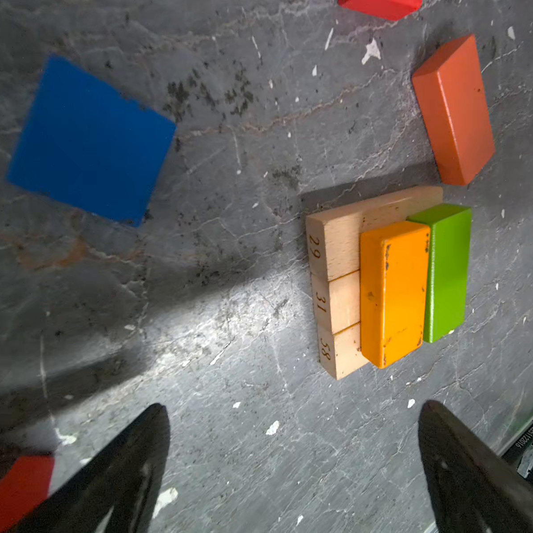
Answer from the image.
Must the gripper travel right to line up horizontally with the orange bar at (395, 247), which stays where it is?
yes
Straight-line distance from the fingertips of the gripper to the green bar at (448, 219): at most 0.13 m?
yes
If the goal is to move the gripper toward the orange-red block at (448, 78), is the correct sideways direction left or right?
right
